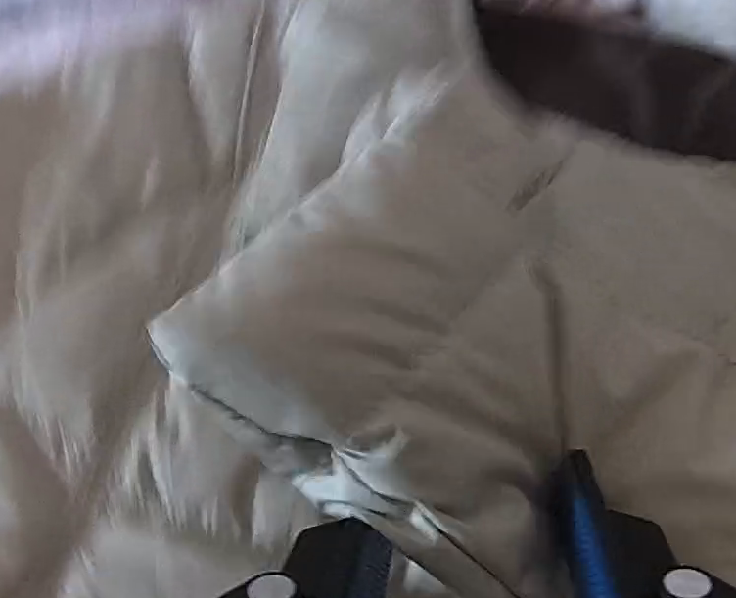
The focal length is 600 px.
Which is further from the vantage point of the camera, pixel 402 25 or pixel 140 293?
pixel 402 25

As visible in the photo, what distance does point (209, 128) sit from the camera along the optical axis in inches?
9.11

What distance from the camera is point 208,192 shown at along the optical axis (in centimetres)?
21.5

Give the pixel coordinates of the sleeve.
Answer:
[373, 361]

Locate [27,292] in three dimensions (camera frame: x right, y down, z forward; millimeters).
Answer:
(-122, -3, 192)

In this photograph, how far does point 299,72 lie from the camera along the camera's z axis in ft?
0.756

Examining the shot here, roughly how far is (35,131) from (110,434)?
156mm

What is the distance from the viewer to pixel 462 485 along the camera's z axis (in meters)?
0.100

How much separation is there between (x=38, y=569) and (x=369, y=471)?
114 mm

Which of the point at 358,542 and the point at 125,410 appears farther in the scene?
the point at 125,410

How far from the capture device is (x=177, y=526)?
0.147 m

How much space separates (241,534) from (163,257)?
9.9cm

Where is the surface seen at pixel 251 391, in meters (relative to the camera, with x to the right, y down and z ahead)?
(-0.021, 0.016, 0.107)

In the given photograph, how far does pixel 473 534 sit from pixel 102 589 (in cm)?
10.6

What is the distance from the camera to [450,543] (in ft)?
0.320

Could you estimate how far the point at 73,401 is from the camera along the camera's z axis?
0.171 m

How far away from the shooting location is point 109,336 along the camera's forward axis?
0.182 metres

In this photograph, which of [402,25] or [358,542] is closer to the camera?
[358,542]
